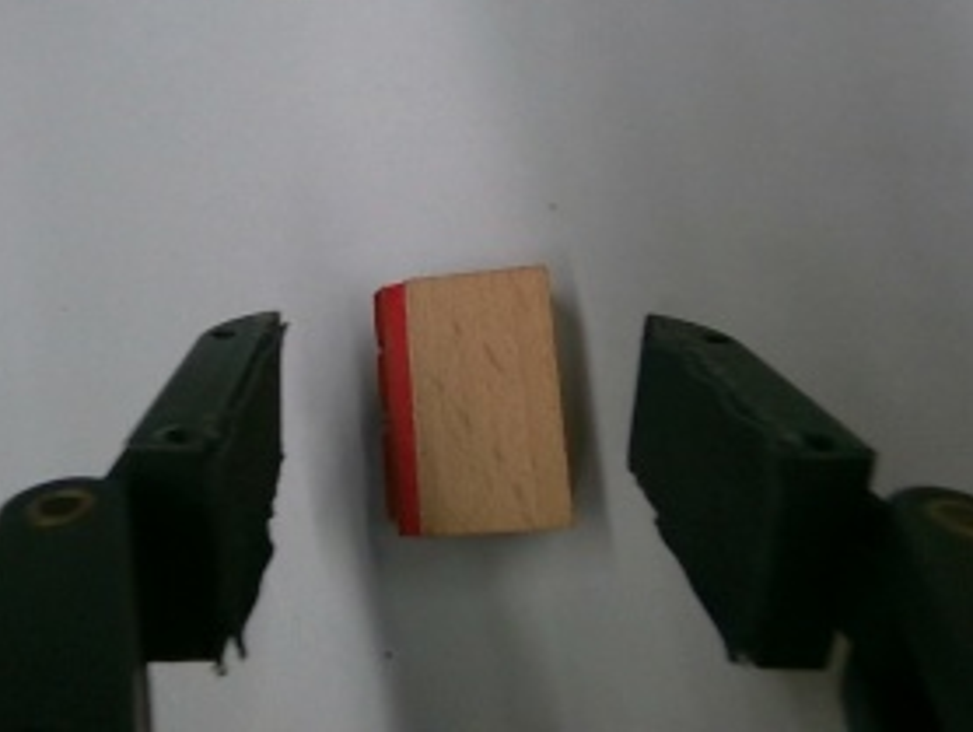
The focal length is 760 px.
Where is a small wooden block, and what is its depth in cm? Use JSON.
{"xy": [484, 401], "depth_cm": 10.4}
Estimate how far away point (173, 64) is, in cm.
13.6
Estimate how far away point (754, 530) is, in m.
0.07
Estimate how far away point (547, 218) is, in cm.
12.3
